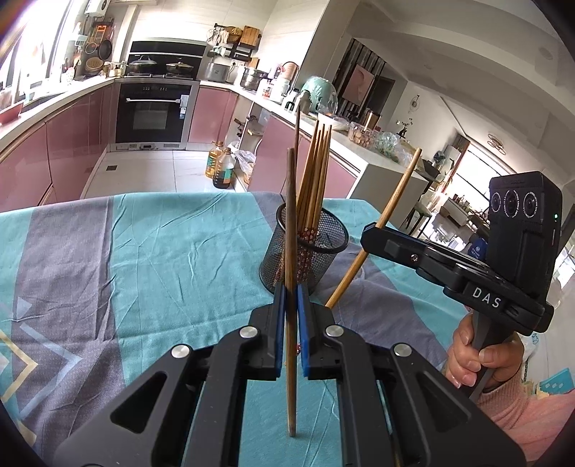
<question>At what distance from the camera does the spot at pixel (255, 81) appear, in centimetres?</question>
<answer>The spot at pixel (255, 81) sits about 161.9 centimetres away.</answer>
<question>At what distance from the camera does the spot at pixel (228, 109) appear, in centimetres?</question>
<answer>The camera is 188.0 centimetres from the spot at pixel (228, 109).</answer>
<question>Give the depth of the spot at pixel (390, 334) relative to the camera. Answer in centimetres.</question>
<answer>Maybe 25.8 centimetres.</answer>
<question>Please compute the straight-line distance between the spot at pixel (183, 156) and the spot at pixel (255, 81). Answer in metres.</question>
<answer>About 0.997 metres.</answer>
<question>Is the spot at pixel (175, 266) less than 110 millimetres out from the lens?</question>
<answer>No.</answer>
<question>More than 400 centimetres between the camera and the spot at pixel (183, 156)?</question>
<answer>No.</answer>
